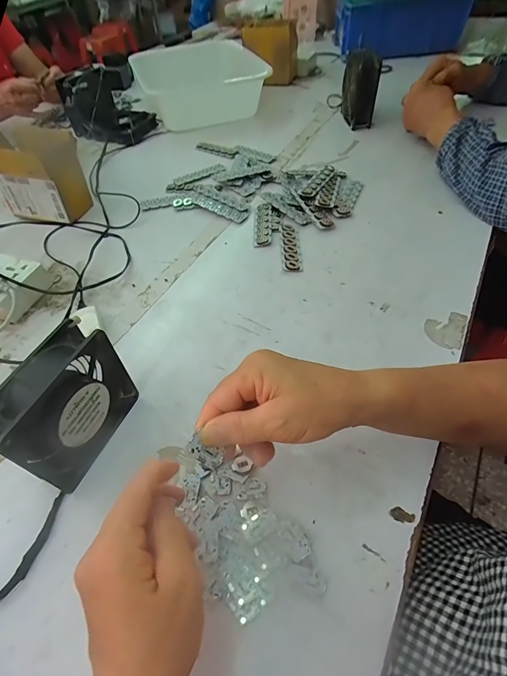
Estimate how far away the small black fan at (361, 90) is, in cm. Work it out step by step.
Opposite edges: (366, 49), (352, 130)
Actual size ~ 17.6 cm
Apparent size = sqrt((366 - 352)**2 + (130 - 49)**2) = 82 px
Focal length ~ 350 px
Depth = focal length * actual size / apparent size = 350 * 17.6 / 82 = 75.1 cm
